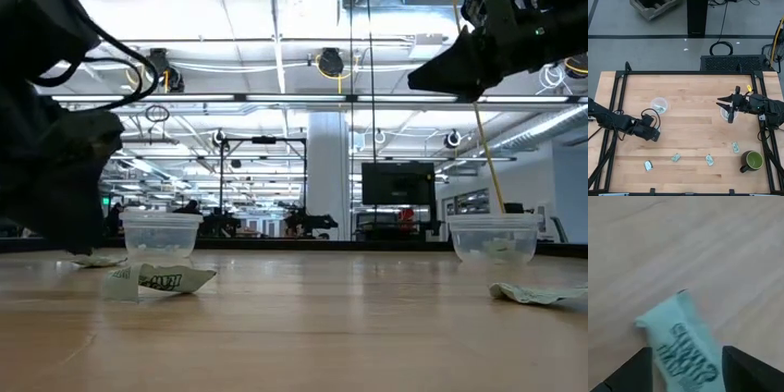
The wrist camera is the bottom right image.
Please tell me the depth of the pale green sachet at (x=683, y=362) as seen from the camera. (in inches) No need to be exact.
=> 5 inches, roughly.
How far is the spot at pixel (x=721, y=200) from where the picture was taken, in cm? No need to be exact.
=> About 15 centimeters.
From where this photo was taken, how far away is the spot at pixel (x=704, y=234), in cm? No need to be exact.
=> About 14 centimeters from the camera.
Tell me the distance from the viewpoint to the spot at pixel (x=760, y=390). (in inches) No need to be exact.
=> The spot at pixel (x=760, y=390) sits about 3 inches away.
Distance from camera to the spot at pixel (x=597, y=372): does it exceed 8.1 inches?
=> No.
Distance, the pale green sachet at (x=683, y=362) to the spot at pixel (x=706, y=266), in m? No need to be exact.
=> I get 0.05 meters.
